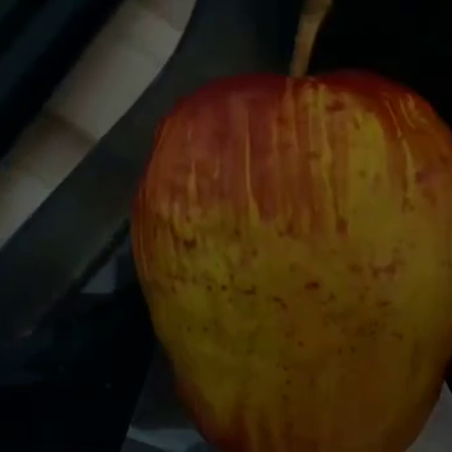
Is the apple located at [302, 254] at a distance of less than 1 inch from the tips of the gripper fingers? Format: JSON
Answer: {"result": false}
